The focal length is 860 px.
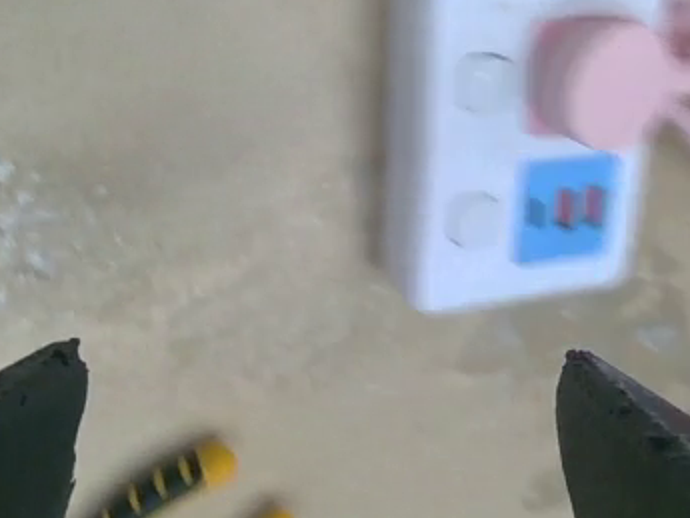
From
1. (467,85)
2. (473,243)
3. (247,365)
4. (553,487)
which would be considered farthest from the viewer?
(553,487)

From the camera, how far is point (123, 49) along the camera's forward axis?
232 millimetres

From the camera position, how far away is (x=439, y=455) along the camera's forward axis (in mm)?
332

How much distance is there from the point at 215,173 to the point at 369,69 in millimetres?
56

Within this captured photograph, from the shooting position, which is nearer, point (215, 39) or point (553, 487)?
point (215, 39)

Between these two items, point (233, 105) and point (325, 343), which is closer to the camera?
point (233, 105)

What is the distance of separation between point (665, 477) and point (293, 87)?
178 mm

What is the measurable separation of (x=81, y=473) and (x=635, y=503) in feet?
0.714

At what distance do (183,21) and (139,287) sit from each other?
81 mm

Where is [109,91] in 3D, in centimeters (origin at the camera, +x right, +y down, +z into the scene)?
(-6.5, -4.6, 23.6)

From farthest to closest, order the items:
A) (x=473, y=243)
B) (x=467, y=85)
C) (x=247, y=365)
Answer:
1. (x=247, y=365)
2. (x=473, y=243)
3. (x=467, y=85)

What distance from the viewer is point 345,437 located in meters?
0.313

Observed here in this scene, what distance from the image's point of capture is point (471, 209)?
0.829 ft

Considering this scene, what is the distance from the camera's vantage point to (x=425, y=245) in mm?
253

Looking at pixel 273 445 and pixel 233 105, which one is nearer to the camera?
pixel 233 105

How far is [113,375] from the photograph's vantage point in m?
0.273

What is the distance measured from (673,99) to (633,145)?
0.031 metres

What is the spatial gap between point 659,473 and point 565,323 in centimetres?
22.8

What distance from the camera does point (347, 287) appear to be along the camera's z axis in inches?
11.30

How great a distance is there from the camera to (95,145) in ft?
0.790

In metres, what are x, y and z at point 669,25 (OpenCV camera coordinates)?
(0.096, -0.069, 0.248)

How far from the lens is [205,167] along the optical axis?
0.254 m

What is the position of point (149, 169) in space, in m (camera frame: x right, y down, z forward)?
(-0.056, -0.026, 0.249)
